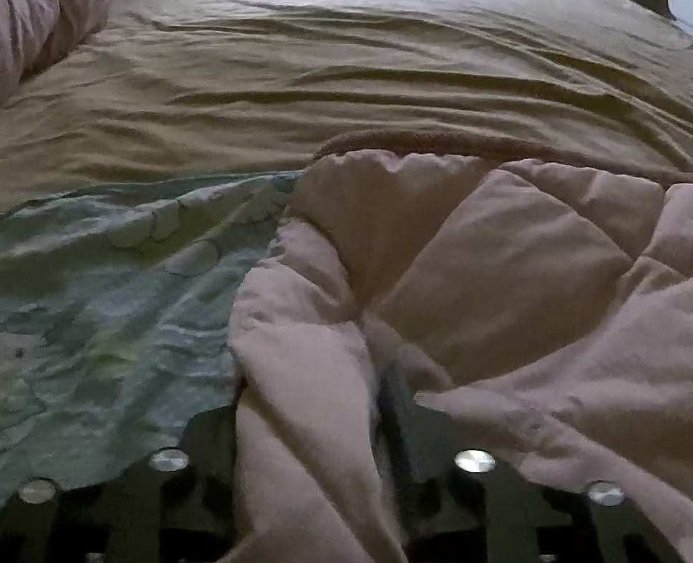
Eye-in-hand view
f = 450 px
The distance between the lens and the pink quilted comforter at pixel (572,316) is 4.9 inches.
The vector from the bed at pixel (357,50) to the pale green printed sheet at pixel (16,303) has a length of 18.0 inches.
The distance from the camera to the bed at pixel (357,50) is 19.4 inches.
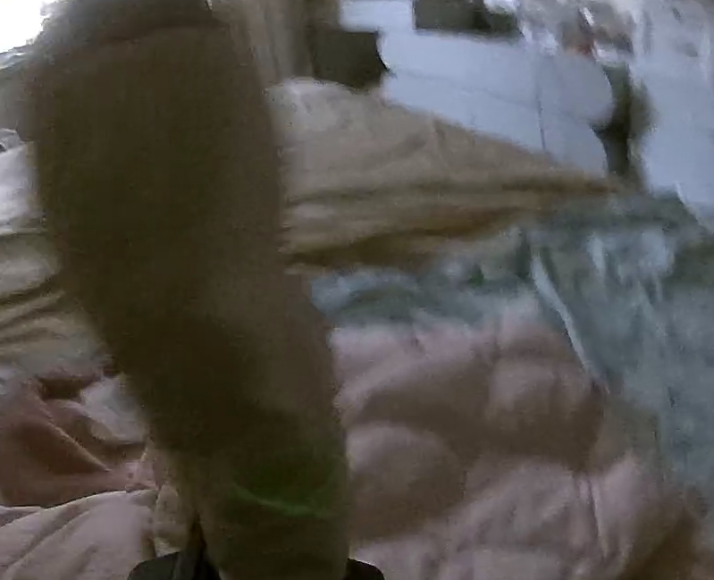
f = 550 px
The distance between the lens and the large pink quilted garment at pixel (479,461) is 11.0 inches.
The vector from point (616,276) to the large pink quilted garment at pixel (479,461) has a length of 12.9 inches.
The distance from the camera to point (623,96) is 51.9 inches.
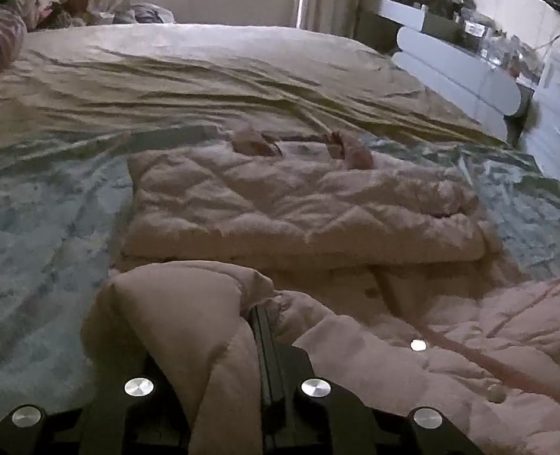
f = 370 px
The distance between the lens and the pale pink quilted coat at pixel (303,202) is 15.7 inches.
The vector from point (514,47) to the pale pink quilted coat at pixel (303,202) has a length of 79.0 inches.
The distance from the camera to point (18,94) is 27.9 inches.
